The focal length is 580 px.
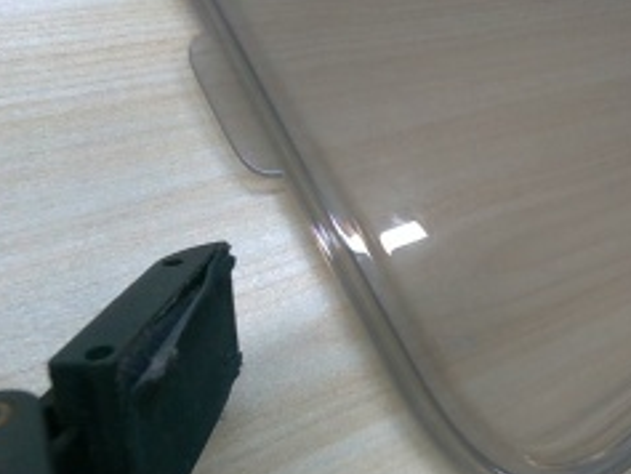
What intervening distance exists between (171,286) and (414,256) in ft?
0.252

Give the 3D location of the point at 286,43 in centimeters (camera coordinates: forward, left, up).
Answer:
(16.3, 0.8, 5.4)

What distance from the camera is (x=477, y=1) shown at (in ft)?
0.628

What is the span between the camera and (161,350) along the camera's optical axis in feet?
0.240

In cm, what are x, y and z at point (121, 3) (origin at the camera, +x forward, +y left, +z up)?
(15.6, 4.9, 6.0)

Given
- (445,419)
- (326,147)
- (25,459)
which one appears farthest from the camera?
(326,147)

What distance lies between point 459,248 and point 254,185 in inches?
2.15

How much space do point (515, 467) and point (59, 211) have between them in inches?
4.50

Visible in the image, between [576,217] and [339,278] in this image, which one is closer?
[339,278]

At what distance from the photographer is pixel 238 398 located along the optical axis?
0.121m

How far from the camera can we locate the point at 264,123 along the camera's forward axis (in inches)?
5.94

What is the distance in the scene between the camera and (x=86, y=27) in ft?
0.495

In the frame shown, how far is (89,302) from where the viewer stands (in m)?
0.124

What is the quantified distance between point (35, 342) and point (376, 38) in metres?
0.120

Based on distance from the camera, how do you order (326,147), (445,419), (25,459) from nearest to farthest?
(25,459) < (445,419) < (326,147)

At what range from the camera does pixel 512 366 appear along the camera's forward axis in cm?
13.7

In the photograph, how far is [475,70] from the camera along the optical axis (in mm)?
177

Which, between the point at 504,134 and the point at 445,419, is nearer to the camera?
the point at 445,419

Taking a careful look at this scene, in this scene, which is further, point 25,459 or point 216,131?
point 216,131

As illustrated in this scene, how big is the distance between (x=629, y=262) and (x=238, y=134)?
4.61 inches

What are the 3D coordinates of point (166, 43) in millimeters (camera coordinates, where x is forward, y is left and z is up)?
(154, 37, 49)

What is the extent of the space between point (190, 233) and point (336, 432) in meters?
0.054

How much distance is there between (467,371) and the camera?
5.29 inches
